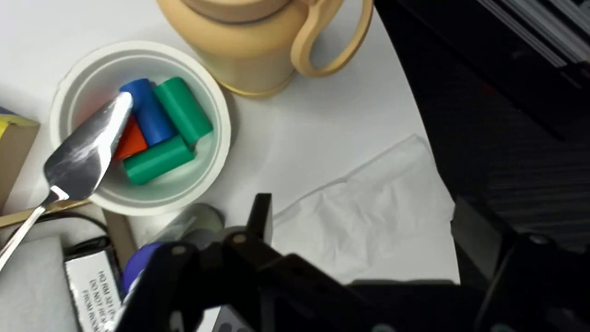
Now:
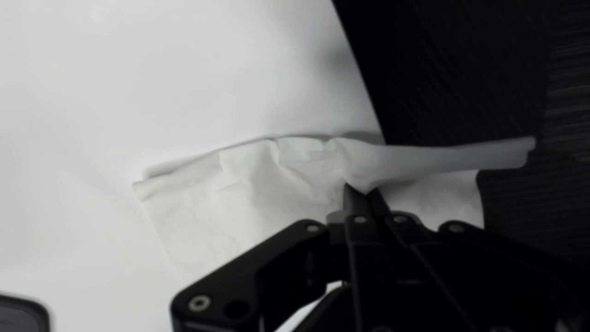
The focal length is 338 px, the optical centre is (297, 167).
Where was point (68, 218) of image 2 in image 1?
[304, 249]
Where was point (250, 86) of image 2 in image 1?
[404, 195]
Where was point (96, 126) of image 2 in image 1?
[335, 206]
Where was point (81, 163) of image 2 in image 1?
[322, 221]
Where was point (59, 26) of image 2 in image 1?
[336, 166]
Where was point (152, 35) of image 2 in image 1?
[370, 173]
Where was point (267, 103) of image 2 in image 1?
[409, 203]
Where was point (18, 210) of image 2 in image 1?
[281, 243]
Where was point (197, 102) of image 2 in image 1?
[381, 199]
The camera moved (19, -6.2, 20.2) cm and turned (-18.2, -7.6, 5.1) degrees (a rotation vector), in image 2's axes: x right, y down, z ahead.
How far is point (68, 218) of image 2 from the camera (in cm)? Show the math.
Match in image 1: (304, 249)
Lens distortion: small
With the camera's turn undone = (304, 249) rotated by (18.2, 7.6, -5.1) degrees = (351, 137)
Parallax in x = 351 − 68 = 283 px
Pixels from centre = 351 − 297 = 54 px
Depth = (focal length × move right − pixels from centre × move ahead) ÷ parallax = (338 × 19 − 54 × 20.2) ÷ 283 = (6422 − 1090.8) ÷ 283 = 5331.2 ÷ 283 = 18.8 cm
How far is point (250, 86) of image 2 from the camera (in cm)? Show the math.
Match in image 1: (404, 195)
Lens distortion: small
With the camera's turn undone = (404, 195) rotated by (18.2, 7.6, -5.1) degrees = (458, 72)
Parallax in x = 458 − 250 = 208 px
Pixels from centre = 458 − 297 = 161 px
Depth = (focal length × move right − pixels from centre × move ahead) ÷ parallax = (338 × 19 − 161 × 20.2) ÷ 208 = (6422 − 3252.2) ÷ 208 = 3169.8 ÷ 208 = 15.2 cm
